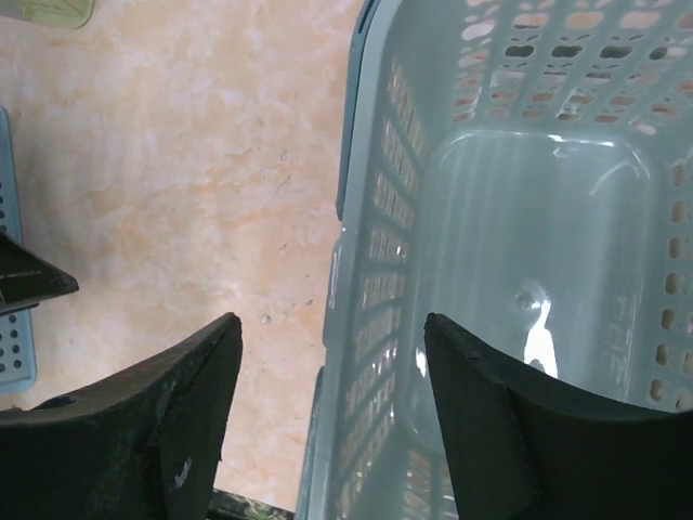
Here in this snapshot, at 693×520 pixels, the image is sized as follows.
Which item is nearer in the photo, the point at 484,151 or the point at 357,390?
the point at 357,390

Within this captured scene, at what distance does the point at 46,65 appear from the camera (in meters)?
0.42

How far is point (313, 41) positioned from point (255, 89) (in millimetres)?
66

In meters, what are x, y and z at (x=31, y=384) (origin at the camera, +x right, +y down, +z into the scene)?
(-0.319, 0.122, 0.425)

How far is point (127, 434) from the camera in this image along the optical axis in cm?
6.7

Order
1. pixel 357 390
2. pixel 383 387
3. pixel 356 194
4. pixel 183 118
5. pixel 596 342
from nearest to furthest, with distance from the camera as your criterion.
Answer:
1. pixel 356 194
2. pixel 357 390
3. pixel 383 387
4. pixel 596 342
5. pixel 183 118

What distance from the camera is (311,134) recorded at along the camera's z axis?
370mm

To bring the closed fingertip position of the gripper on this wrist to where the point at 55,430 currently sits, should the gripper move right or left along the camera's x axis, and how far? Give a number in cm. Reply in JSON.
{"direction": "left", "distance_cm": 3.1}

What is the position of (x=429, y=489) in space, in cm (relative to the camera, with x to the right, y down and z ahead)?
(5.1, 13.7, 25.7)

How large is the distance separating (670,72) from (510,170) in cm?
10.5

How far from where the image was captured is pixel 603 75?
0.721ft

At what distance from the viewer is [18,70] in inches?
16.85

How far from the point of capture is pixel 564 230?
292mm

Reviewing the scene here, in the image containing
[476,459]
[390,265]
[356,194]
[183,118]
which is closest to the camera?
[476,459]

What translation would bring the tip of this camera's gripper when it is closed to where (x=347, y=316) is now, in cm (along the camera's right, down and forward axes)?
(0.4, 0.0, 0.8)

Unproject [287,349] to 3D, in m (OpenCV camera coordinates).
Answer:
(-0.052, 0.075, 0.374)

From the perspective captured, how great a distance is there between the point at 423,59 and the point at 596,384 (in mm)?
238

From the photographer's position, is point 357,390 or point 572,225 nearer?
point 357,390

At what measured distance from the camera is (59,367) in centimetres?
41.9

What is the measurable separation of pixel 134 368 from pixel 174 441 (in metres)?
0.02

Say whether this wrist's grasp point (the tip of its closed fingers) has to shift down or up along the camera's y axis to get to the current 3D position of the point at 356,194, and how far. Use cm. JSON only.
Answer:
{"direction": "up", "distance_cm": 4.5}

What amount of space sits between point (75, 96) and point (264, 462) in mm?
396

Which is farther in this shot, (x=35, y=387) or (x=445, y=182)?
(x=35, y=387)

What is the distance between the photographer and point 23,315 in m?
0.42

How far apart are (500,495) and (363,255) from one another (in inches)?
3.85

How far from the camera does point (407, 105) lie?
0.665 ft

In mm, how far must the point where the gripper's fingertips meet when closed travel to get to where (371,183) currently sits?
54
